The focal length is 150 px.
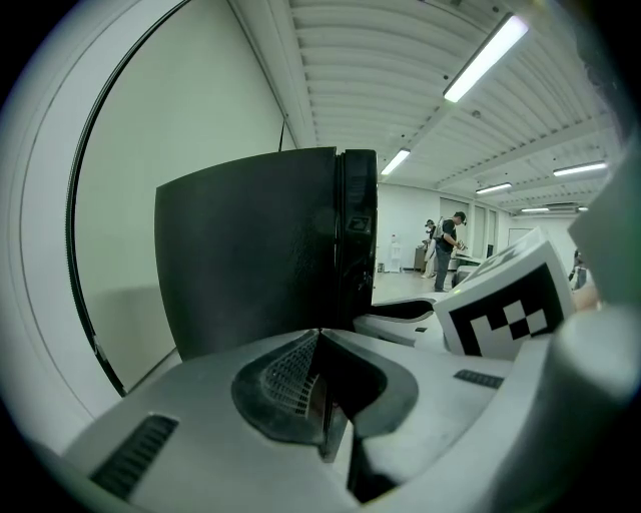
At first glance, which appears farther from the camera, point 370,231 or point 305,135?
point 305,135

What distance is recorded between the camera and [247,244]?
0.17 m

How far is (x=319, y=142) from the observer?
289.4 centimetres

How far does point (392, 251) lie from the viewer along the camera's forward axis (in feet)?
14.78

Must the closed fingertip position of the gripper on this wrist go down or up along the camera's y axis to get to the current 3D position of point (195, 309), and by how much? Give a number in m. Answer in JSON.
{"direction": "down", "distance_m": 0.034}

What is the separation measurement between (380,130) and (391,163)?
2.557 feet

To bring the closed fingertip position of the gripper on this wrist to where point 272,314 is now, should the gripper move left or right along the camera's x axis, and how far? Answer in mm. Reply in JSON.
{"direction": "left", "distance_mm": 66}

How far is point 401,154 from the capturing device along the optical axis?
2364 millimetres

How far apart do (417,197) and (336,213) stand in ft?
19.00

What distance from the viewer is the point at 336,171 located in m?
0.15

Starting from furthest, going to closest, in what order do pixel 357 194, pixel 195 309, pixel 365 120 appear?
pixel 365 120
pixel 195 309
pixel 357 194

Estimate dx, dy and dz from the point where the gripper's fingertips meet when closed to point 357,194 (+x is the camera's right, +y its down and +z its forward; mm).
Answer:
(31, -117, 41)

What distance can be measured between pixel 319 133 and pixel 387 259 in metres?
3.90

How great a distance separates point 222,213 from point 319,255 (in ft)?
0.44

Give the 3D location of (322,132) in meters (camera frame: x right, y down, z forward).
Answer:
(0.042, -2.430, 2.521)

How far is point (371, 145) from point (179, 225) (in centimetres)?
379.8

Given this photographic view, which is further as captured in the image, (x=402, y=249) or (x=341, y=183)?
(x=402, y=249)

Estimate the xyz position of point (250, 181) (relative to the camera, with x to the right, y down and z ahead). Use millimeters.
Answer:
(-81, -86, 158)

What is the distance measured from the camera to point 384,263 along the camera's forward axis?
4583mm

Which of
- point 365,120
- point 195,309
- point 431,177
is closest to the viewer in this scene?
point 195,309

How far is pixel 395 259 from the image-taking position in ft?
14.78

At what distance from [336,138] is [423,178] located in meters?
3.40

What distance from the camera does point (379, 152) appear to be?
3.07m

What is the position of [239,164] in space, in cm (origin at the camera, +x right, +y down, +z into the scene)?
(-9.9, -11.2, 15.8)

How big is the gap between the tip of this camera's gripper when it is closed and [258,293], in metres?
0.10

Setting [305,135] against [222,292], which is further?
[305,135]

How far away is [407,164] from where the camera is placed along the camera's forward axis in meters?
3.45
